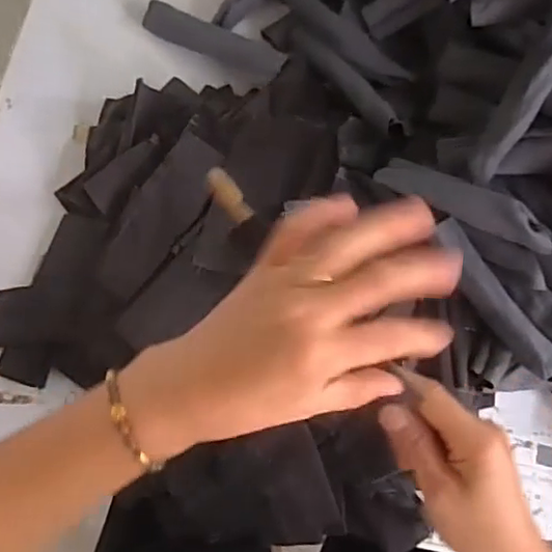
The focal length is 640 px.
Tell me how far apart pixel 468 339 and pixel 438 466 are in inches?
6.75

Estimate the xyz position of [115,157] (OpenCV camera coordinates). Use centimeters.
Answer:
(-14.2, -10.4, 57.5)

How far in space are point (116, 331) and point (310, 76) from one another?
0.971ft

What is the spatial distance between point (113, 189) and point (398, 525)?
0.37 metres

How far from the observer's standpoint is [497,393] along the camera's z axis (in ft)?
1.85

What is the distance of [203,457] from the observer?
499 millimetres

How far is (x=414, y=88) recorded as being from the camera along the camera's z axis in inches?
23.13

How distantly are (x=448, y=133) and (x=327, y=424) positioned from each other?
273 mm

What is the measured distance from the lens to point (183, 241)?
21.15 inches

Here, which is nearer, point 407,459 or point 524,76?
point 407,459

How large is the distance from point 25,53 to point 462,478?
1.804ft

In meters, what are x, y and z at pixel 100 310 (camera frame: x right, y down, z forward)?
(-0.145, 0.030, 0.528)

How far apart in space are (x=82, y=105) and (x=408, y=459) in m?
0.44

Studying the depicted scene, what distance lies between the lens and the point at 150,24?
0.64 metres

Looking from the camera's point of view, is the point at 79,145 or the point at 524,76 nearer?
the point at 524,76

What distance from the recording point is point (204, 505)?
514mm

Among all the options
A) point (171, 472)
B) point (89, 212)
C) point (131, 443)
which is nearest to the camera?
point (131, 443)

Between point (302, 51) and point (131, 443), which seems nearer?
point (131, 443)

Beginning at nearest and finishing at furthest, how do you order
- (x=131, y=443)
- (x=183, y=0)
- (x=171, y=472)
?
(x=131, y=443) → (x=171, y=472) → (x=183, y=0)

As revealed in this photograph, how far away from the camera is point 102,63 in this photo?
0.63 meters

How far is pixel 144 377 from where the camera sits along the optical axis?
0.34 metres

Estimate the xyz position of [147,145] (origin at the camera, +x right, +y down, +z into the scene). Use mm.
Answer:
(-113, -114, 574)

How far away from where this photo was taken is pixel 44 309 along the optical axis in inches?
21.58
